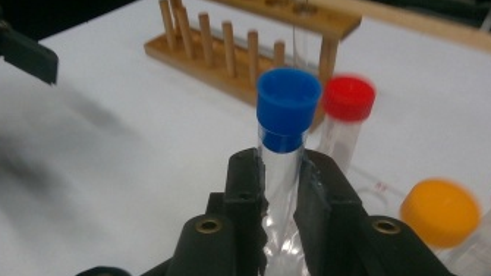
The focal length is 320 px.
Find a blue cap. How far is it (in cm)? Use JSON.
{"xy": [288, 104], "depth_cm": 7.0}
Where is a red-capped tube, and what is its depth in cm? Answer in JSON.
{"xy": [348, 102], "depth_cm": 12.6}
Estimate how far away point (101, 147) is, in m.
0.29
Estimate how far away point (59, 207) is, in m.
0.25
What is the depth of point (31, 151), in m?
0.29
